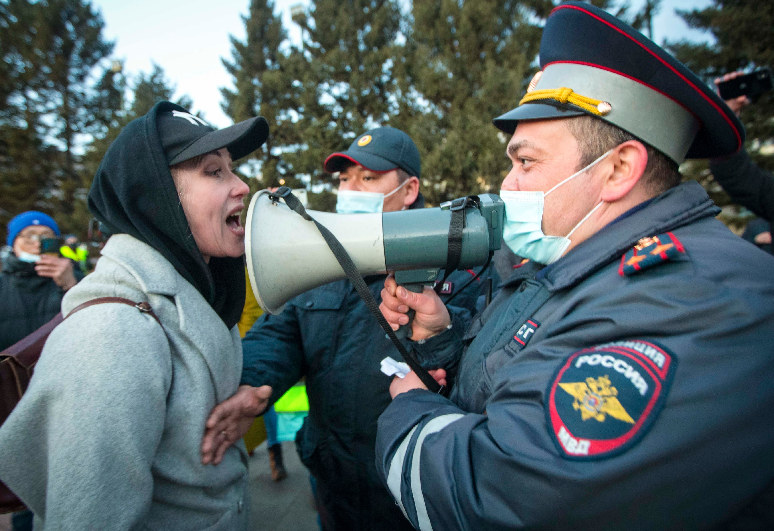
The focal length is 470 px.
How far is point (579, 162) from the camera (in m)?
0.58
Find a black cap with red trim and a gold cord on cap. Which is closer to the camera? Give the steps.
Black cap with red trim: pixel (379, 152), depth ≈ 108.3 cm
Gold cord on cap: pixel (569, 98), depth ≈ 57.7 cm
Compare the depths: 57.7 < 108.3
Answer: gold cord on cap
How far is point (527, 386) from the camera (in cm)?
45.5
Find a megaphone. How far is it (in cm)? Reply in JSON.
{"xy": [365, 243], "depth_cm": 61.8}
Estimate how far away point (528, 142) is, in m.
0.61
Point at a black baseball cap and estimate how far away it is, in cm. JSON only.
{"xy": [206, 137], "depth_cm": 62.7}
